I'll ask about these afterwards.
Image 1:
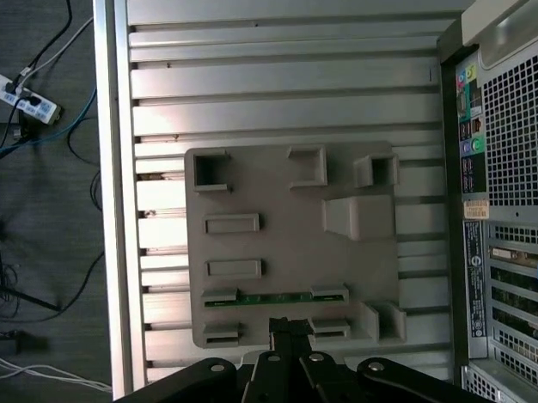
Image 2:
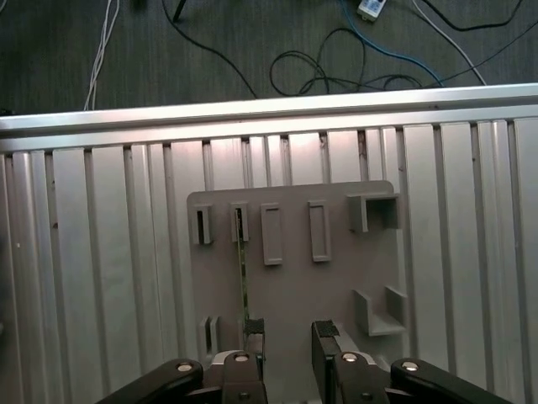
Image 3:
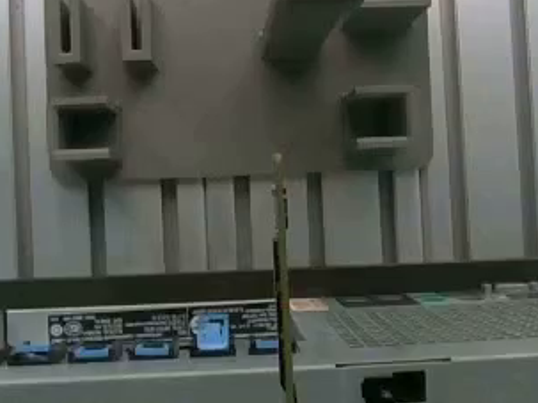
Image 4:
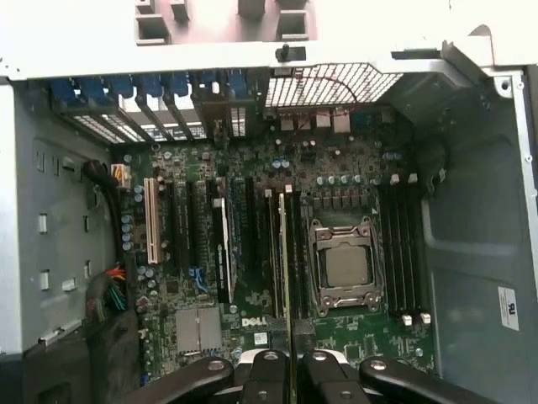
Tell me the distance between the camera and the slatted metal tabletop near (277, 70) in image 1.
36.3 cm
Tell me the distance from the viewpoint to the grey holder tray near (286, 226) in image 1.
35.3 cm
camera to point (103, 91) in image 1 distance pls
35.9 cm
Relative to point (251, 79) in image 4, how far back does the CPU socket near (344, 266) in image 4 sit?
10.4 cm
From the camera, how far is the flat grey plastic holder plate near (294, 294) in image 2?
33.2 cm
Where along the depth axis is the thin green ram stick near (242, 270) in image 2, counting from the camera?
32.6 cm
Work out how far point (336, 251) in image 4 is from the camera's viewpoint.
35.0 cm
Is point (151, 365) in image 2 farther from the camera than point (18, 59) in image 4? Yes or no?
yes
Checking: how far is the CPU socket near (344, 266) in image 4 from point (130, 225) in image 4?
22.5 cm
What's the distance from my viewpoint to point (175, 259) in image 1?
35.8 cm
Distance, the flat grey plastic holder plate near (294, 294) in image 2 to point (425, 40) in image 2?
123.0 cm
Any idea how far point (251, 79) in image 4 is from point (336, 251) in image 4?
19.5 cm
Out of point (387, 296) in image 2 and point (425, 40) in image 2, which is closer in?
point (387, 296) in image 2
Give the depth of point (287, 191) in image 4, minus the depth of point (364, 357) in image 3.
11.1 cm
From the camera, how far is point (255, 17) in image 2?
116.8 cm
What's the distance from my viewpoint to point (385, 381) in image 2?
10.6 cm
